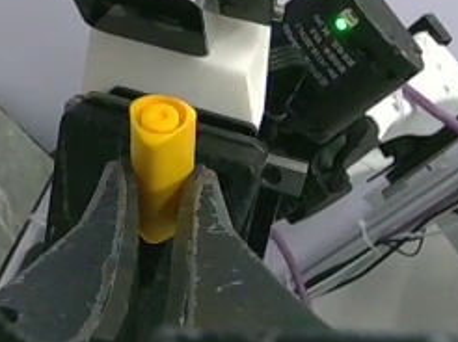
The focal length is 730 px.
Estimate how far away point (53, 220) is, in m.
0.216
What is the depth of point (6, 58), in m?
0.785
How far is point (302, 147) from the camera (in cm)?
32.6
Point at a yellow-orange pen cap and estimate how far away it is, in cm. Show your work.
Pixel: (162, 123)
Edges: (134, 169), (192, 169)
Span in the image = 192 - 134 = 58 px
Actual span ≈ 1.1 cm
Distance from the camera = focal length · actual span / span in the image = 730 · 1.1 / 58 = 13.8 cm
